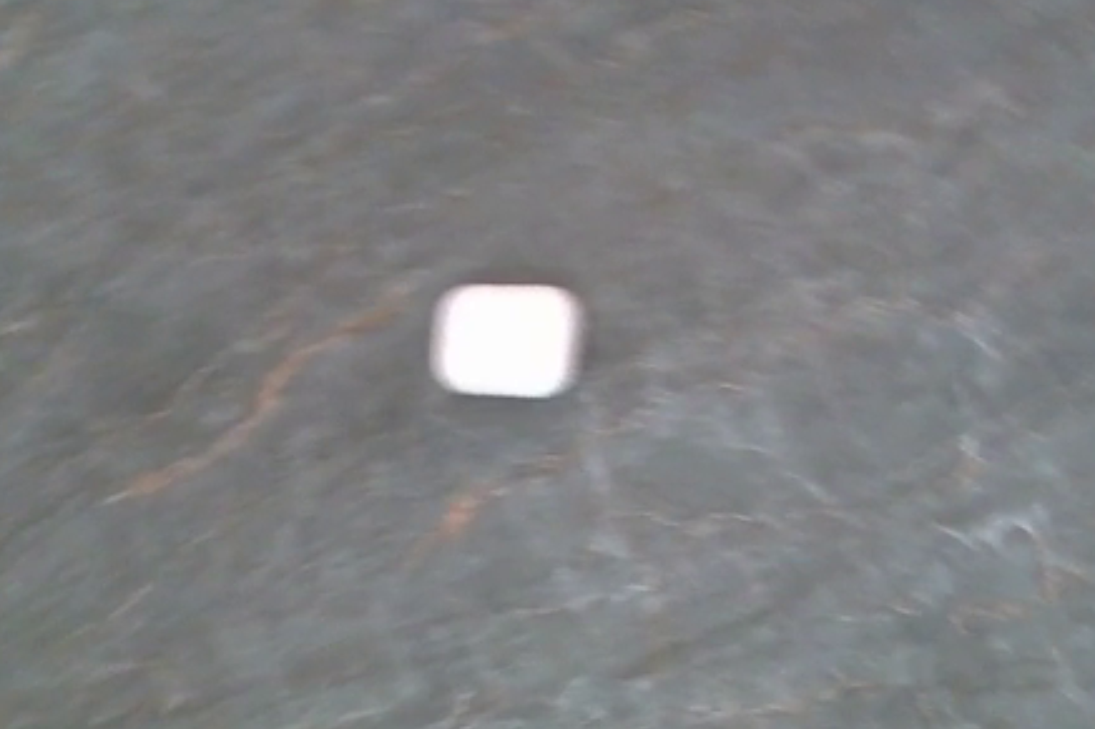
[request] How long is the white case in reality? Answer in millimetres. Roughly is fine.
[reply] 62 millimetres
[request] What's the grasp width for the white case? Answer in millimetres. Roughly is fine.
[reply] 44 millimetres
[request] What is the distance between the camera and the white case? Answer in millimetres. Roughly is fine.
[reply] 384 millimetres
